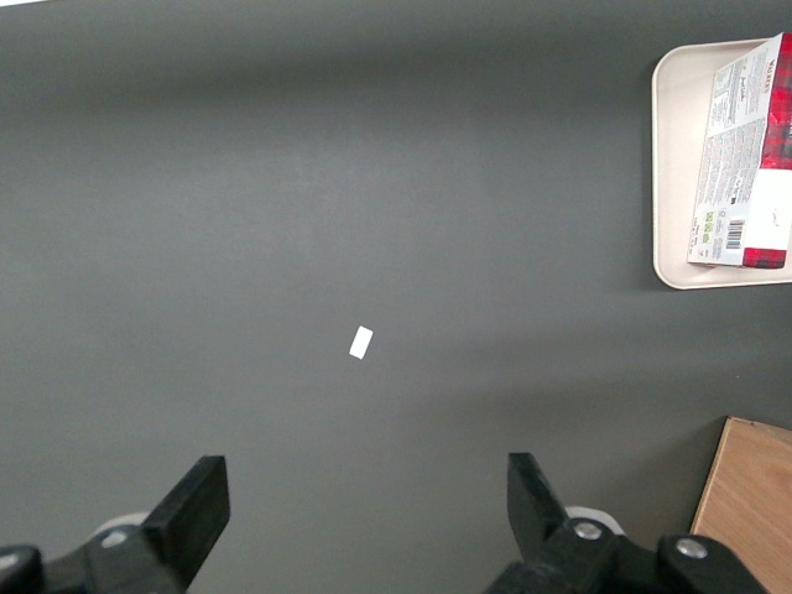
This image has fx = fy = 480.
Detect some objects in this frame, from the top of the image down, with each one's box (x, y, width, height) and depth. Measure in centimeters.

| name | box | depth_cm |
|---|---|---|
| red and white box | [687, 33, 105, 236] | 45.1 |
| white tray | [652, 40, 140, 250] | 51.5 |
| small white paper piece | [349, 327, 23, 32] | 56.9 |

